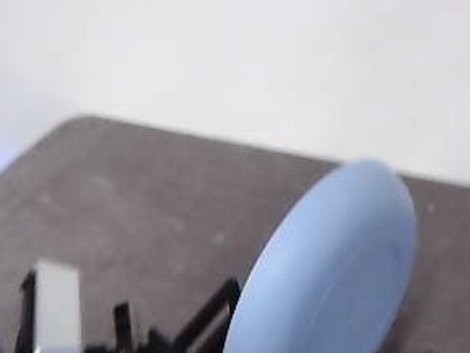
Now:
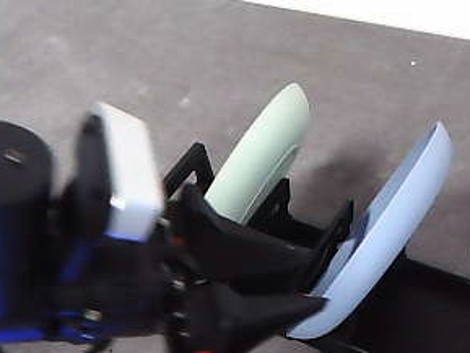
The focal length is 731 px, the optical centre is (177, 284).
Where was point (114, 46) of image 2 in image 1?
[155, 187]
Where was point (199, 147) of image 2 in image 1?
[231, 278]
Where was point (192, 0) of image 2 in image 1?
[226, 148]
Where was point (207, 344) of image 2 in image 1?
moved
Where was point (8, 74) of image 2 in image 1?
[58, 210]
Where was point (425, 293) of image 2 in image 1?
out of view
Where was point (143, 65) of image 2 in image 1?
[181, 205]
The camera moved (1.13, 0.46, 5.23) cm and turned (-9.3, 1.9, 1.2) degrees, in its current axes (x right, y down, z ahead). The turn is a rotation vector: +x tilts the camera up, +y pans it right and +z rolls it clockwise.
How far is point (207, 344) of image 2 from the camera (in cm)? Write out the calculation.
Match in image 1: it moved, so can't triangulate
Depth: about 38.5 cm
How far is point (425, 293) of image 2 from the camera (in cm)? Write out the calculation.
Match in image 1: out of view, so can't triangulate
Depth: about 63.5 cm
